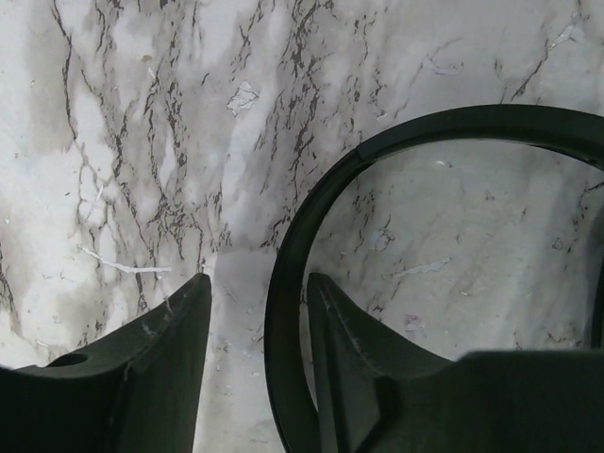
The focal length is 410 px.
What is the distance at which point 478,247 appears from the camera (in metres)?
0.141

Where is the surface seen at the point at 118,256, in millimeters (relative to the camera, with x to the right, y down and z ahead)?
(-76, 12, 166)

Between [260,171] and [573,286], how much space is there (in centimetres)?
11.3

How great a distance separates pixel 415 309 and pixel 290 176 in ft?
0.217

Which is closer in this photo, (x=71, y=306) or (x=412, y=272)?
(x=412, y=272)

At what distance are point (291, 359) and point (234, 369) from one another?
0.033 meters

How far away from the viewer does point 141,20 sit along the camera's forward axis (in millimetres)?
141

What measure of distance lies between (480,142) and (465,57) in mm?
27

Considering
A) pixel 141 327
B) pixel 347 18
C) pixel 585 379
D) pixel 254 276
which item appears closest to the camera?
pixel 585 379

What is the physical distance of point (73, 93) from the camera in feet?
0.499

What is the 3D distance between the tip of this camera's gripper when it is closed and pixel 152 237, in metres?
0.050

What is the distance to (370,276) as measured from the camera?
150 millimetres

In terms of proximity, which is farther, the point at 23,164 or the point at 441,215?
the point at 23,164

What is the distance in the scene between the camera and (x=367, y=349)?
0.078 meters

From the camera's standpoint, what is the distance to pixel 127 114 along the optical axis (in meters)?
0.150

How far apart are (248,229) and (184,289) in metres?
0.042

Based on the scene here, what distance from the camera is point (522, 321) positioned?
144 mm

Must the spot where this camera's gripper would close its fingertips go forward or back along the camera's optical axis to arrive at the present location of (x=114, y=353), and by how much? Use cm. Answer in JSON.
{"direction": "back", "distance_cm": 7.5}

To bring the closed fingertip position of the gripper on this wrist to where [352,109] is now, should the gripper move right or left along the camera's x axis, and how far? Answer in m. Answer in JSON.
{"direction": "right", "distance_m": 0.031}

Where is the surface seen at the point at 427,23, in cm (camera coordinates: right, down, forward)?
(3.8, -6.3, 12.7)

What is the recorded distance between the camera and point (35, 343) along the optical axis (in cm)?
18.4

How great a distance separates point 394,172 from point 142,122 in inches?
3.70

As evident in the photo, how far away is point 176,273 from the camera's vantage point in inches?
6.41

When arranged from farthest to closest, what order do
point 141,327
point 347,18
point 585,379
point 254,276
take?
point 254,276, point 347,18, point 141,327, point 585,379

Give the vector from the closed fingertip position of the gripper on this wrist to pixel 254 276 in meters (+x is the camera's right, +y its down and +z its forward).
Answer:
(-0.004, -0.001, 0.009)

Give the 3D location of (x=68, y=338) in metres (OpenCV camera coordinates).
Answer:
(-0.107, 0.051, 0.180)
